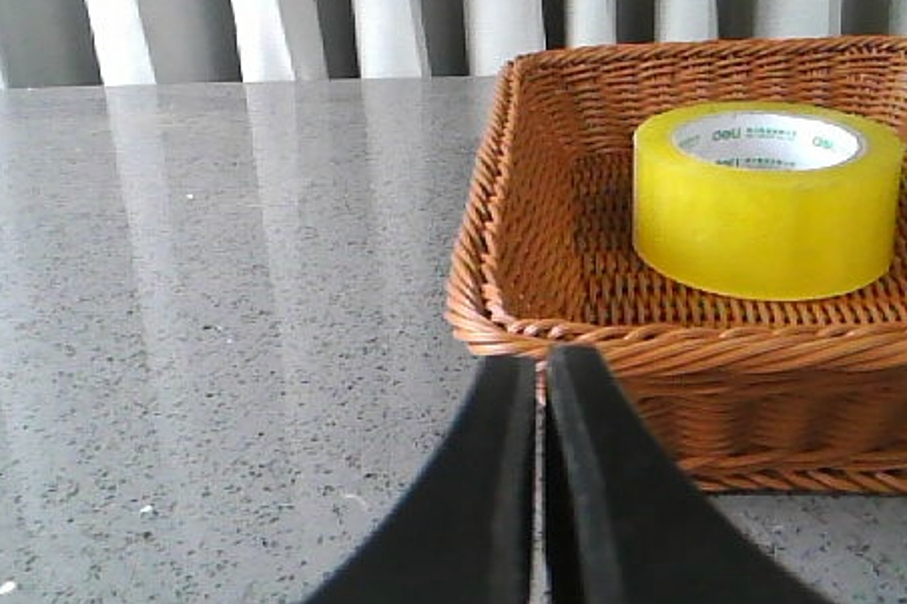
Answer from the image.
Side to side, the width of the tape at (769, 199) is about 4.2in.
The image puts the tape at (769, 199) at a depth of 14.8in.
